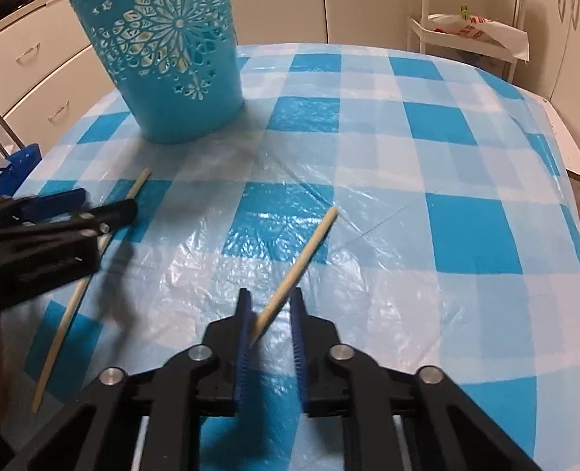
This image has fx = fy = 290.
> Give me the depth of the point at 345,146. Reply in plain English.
Relative to the camera, the point at 345,146 sits at a depth of 19.7 cm.
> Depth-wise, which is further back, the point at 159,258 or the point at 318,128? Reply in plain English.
Between the point at 318,128 and the point at 159,258, the one that lies farther from the camera is the point at 318,128.
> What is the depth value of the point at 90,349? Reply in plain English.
The point at 90,349 sits 12.3 cm from the camera.
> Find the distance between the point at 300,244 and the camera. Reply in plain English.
From where the picture was taken, the point at 300,244 is about 15.4 cm away.
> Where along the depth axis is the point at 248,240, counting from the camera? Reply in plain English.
The depth at the point at 248,240 is 15.9 cm.
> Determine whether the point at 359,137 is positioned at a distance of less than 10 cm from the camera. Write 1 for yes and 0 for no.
0
